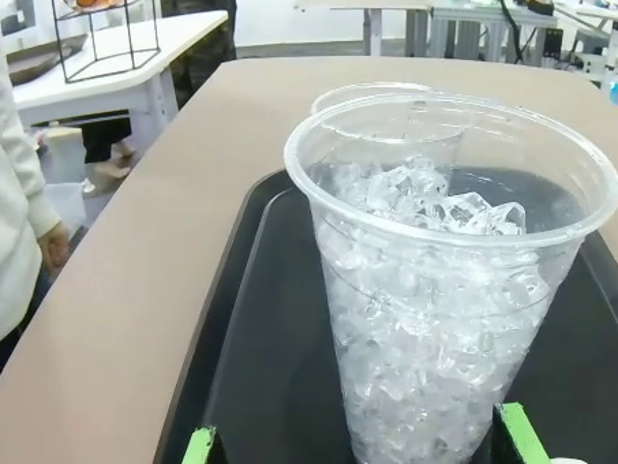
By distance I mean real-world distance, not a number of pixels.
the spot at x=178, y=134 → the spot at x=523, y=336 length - 0.472 meters.
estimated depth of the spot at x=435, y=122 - 0.167 meters.
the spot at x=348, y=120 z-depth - 0.154 meters.
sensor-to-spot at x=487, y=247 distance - 0.104 meters.
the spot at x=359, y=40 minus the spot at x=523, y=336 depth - 3.429 meters.
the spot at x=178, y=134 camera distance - 0.533 meters.
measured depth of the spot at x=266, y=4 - 3.440 meters.
